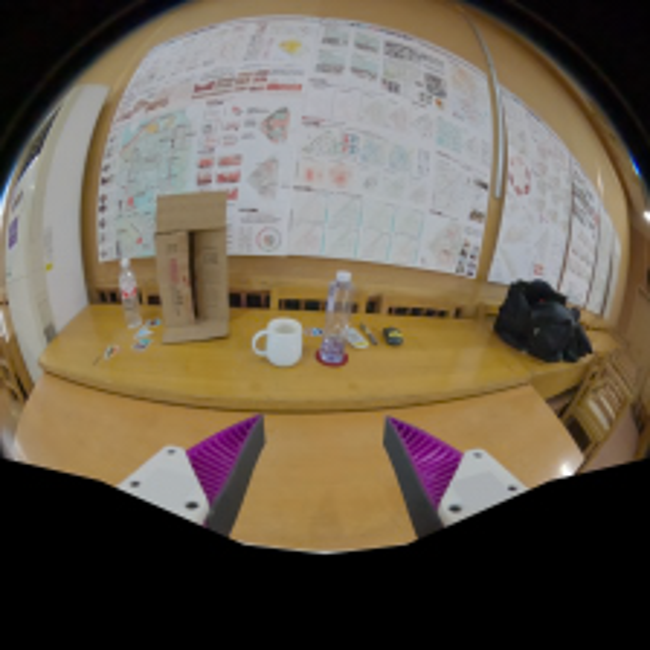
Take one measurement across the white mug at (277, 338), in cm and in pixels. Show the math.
Actual span ≈ 10.6 cm
Endpoints: (277, 320), (277, 364)
Apparent span = 364 - 320 = 44 px
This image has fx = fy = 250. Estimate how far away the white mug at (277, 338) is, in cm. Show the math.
Distance from the camera = focal length · actual span / apparent span = 250 · 10.6 / 44 = 60.2 cm
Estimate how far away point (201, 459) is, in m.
0.095
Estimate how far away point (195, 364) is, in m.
0.574
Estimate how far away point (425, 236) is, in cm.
88.8
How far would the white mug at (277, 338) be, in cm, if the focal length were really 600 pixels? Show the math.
Distance from the camera = focal length · actual span / apparent span = 600 · 10.6 / 44 = 144.5 cm
